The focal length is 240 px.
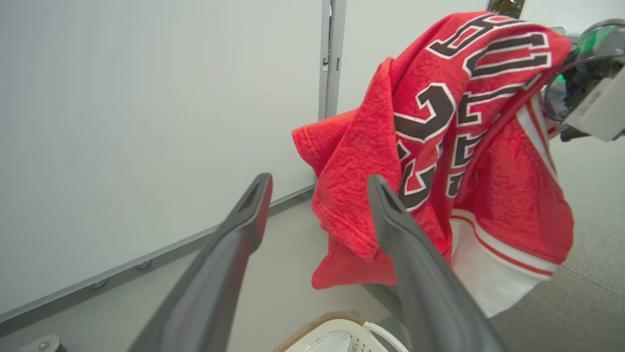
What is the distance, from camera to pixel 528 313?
0.328 metres

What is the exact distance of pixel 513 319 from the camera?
340 mm

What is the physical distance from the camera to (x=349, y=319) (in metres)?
0.429

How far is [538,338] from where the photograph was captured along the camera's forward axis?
12.59 inches

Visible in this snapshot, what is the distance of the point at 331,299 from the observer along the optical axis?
22.81 inches

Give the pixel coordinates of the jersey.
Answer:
[439, 146]

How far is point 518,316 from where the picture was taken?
1.102ft

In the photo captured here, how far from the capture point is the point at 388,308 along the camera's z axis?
561 mm

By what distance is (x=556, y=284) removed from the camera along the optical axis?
31.0 centimetres
